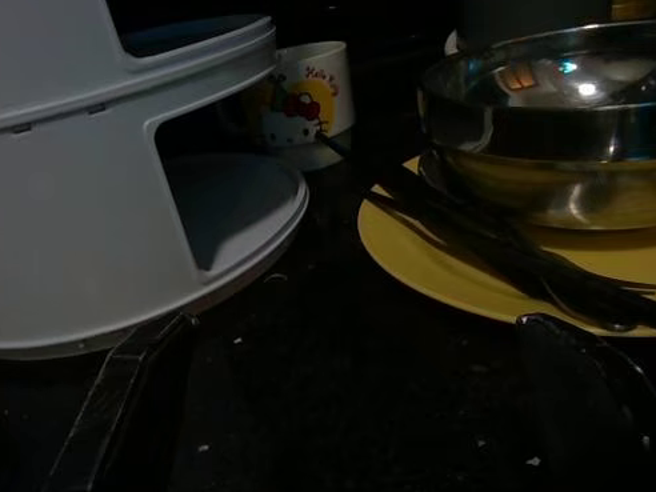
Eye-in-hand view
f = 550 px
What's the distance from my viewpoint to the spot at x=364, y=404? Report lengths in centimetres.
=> 19.5 centimetres
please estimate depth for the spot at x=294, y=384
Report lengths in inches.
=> 8.3 inches
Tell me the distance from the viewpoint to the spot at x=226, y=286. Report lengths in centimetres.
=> 26.7 centimetres
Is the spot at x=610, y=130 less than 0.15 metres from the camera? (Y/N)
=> N
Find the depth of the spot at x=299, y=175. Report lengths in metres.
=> 0.359 metres
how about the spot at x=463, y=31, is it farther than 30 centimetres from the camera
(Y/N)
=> Y
